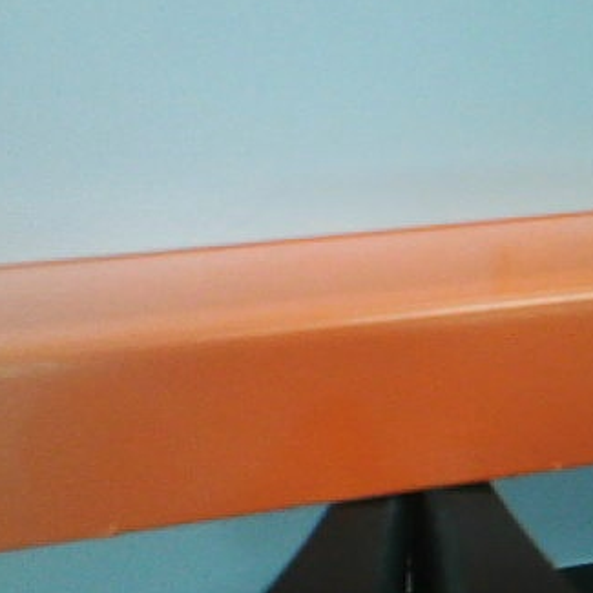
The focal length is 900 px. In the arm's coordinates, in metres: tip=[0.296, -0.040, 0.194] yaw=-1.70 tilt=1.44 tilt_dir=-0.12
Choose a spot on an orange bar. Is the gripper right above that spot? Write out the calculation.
Orange bar: at (395, 396)
Going straight down, the gripper lands at: (412, 490)
Gap right in the image ≈ -0.002 m
Gap up in the image ≈ -0.014 m, after correcting for the viewing angle (in raw pixels, the point is above the landing spot)
Image right, in the arm's axes = (cos(yaw), sin(yaw)) = (cos(-1.70), sin(-1.70)) = (-0.129, -0.992)
Image up, in the arm's axes = (-sin(yaw), cos(yaw)) = (0.992, -0.129)
Move = gap right * image right + gap up * image up = -0.002 * (-0.129, -0.992) + (-0.014) * (0.992, -0.129) = (-0.014, 0.004) m
Goal = tip + move = (0.296, -0.040) + (-0.014, 0.004) = (0.282, -0.036) m
Distance to move = sqrt((-0.014)^2 + 0.004^2) = 0.015 m
Lined up (within 0.02 m)? 0.015 < 0.02, so yes
